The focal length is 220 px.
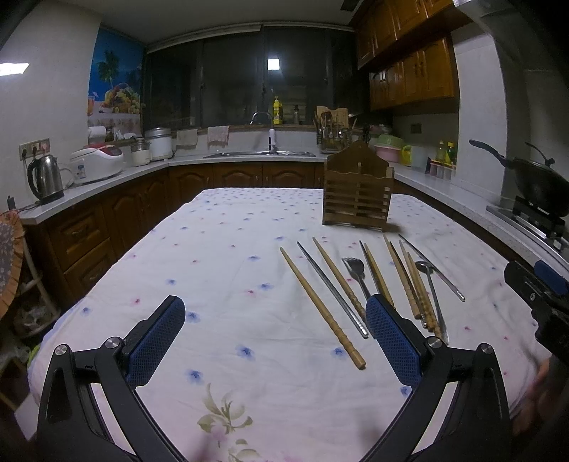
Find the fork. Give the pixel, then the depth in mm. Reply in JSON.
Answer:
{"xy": [355, 272], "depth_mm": 298}

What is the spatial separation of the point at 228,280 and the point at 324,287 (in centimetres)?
12.5

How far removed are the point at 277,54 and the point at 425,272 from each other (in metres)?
2.315

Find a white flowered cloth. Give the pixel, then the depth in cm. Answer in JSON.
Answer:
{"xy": [227, 248], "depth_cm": 36.2}

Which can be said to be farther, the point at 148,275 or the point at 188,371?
the point at 148,275

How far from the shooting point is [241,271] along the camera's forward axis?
30.2 centimetres

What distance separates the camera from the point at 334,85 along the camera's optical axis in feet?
5.729

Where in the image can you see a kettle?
(44, 180)

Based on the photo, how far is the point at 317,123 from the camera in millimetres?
1620

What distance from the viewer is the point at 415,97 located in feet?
3.175

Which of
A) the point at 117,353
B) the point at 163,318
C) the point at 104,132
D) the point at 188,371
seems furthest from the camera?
the point at 104,132

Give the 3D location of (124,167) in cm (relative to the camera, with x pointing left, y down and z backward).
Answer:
(119.6, -52.8, -140.2)

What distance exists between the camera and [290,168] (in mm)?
1424

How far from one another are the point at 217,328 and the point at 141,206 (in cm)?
125.4

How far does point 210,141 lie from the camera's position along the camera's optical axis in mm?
1866

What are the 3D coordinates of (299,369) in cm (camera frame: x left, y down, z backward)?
(-2.2, 11.7, -16.3)

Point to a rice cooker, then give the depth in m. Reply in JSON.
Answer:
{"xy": [97, 161], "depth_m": 0.843}

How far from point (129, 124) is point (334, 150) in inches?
79.49

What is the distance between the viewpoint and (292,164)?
141.0 cm

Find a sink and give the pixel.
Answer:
(259,153)

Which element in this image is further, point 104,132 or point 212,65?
point 212,65

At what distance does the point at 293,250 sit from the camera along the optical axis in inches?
14.21
